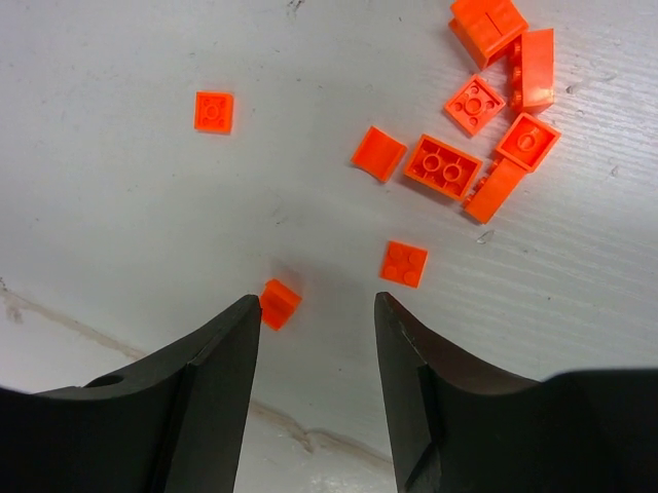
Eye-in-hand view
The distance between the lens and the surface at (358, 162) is 161 millimetres.
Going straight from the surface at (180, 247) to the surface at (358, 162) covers 94 millimetres.
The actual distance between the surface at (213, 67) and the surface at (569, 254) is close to 164 millimetres.
